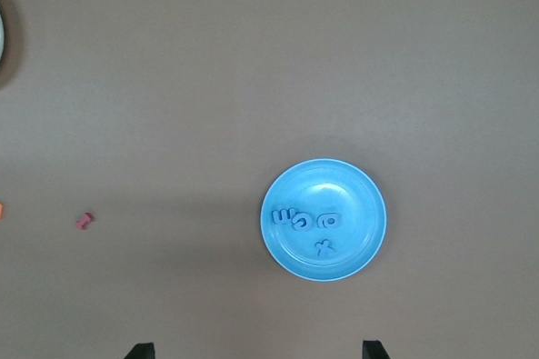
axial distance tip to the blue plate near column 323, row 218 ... 414 mm
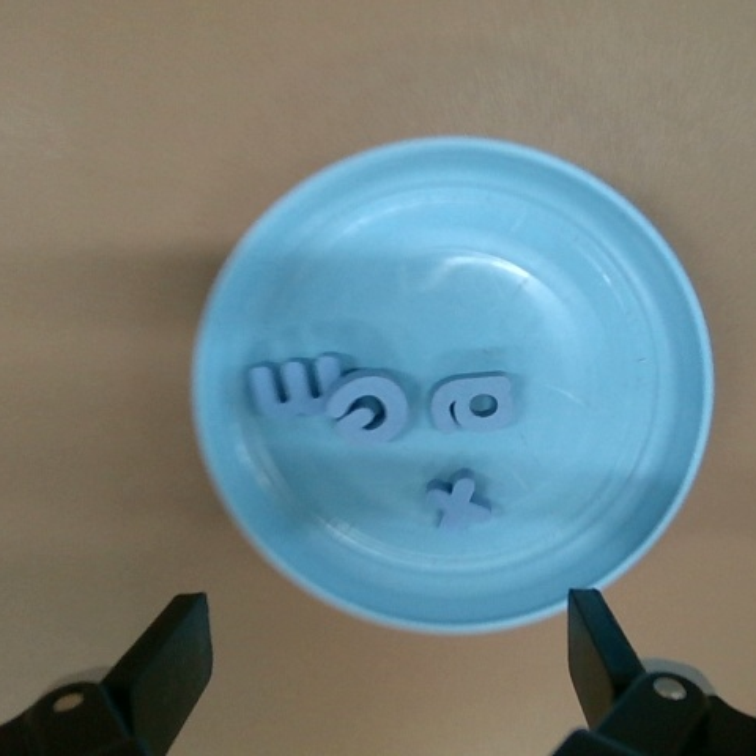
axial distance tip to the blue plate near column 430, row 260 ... 87 mm
